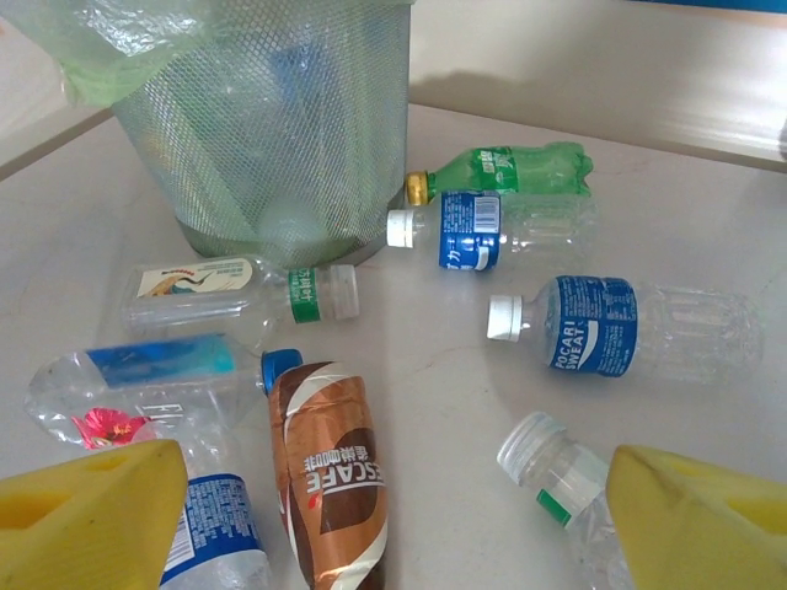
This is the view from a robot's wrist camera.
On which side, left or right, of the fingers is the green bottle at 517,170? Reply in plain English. Horizontally, the green bottle at 517,170 is offset from the gripper to the right.
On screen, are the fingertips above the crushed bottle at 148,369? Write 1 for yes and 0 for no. 0.
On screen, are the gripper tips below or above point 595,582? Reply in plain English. In the image, the gripper tips are above point 595,582.
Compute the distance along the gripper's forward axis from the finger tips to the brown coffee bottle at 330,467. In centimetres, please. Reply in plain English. The gripper's remaining advance to be level with the brown coffee bottle at 330,467 is 10.7 centimetres.
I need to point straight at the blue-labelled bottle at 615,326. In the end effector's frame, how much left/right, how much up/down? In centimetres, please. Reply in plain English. The in-plane displacement from the gripper axis to the blue-labelled bottle at 615,326 amounts to 13.2 centimetres to the right and 7.5 centimetres down.
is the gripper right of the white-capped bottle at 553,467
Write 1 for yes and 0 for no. 0
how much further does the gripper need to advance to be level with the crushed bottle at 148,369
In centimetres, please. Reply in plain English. Depth-wise, along the approach, the crushed bottle at 148,369 lies in front of the fingers by 17.8 centimetres.
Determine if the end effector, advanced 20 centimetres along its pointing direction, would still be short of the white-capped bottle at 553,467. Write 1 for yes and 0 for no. 0
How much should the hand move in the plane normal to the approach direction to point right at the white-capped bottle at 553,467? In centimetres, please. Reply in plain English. In the gripper's frame, pointing the fingers straight at the white-capped bottle at 553,467 calls for a shift of 8.2 centimetres to the right and 11.9 centimetres down.
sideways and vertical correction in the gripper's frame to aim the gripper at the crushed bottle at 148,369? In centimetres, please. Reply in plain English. To center the crushed bottle at 148,369 on the tool axis, the gripper moves 15.5 centimetres to the left and 10.5 centimetres down.
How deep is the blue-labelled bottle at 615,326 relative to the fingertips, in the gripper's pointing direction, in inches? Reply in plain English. The fingertips would come level with the blue-labelled bottle at 615,326 after a forward move of 7.2 inches.
